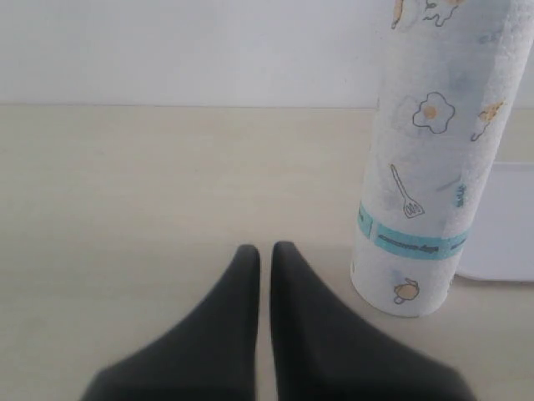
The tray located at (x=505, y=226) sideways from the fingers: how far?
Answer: right 9.5 in
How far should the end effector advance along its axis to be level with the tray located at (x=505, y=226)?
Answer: 10.9 in
